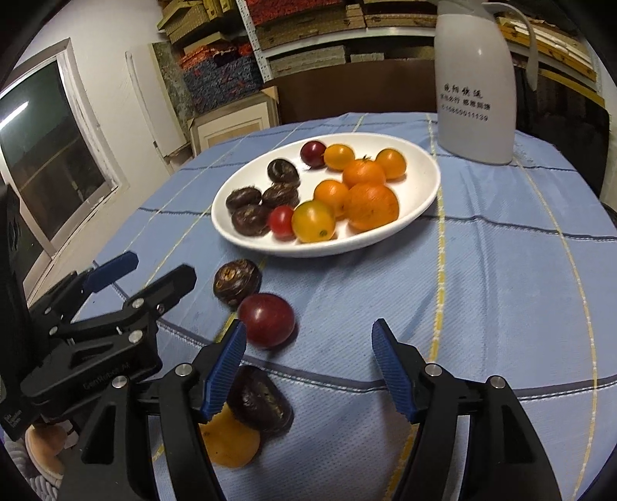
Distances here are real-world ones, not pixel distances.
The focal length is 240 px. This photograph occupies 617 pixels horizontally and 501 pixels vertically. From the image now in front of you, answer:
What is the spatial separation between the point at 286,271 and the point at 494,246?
192 millimetres

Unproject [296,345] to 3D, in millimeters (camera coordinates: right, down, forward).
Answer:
(-10, 57, 157)

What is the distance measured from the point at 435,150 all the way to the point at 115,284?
543 mm

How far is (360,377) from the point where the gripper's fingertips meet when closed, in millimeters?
45

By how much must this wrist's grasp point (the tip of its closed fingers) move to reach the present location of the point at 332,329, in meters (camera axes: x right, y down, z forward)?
(0.014, 0.010, 0.030)

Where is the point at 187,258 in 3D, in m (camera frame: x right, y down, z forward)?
(-0.149, -0.006, 0.260)

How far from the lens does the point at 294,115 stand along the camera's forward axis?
1035 mm

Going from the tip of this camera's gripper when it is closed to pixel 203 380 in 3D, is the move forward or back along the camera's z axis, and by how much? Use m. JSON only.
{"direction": "back", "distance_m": 0.059}

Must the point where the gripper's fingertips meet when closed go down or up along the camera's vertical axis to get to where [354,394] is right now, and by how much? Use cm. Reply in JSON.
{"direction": "down", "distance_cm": 4.2}

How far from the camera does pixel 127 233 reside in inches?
14.87

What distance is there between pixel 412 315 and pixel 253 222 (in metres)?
0.162

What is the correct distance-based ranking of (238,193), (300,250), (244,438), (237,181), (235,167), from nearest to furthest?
(244,438)
(300,250)
(238,193)
(237,181)
(235,167)

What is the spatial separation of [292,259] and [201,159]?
1.726ft

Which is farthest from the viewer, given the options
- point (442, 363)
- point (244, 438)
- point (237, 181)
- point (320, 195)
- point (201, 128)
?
point (201, 128)

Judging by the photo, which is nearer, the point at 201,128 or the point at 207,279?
the point at 207,279

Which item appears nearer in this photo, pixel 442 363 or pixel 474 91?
pixel 442 363

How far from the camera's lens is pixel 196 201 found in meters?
0.367

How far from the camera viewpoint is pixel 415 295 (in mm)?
159

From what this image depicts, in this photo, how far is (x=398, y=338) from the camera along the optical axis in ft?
0.460

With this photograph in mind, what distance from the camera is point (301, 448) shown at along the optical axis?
0.107m

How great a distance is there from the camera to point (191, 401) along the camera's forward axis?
0.061 m

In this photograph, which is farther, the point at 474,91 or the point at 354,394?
the point at 474,91

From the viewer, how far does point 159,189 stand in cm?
49.1

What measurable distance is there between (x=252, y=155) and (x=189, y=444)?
50.5 cm

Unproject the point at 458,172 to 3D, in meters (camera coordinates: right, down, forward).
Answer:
(0.196, -0.120, 0.255)

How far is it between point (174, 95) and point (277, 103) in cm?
76.2

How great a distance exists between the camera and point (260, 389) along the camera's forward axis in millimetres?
112
